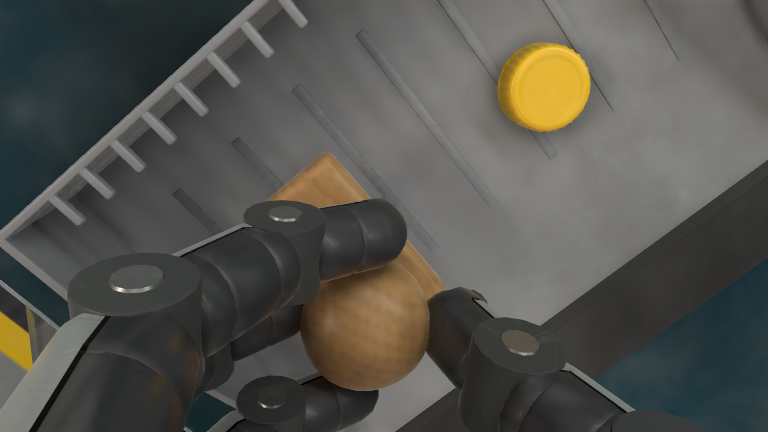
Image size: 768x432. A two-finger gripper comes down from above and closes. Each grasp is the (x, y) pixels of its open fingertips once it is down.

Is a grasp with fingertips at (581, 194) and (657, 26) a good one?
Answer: No

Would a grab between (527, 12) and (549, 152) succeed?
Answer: Yes

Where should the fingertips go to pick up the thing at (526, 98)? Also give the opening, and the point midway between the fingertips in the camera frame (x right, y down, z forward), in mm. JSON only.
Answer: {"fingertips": [[518, 154], [562, 13]], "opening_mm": 53, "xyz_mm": [58, -48, 198]}

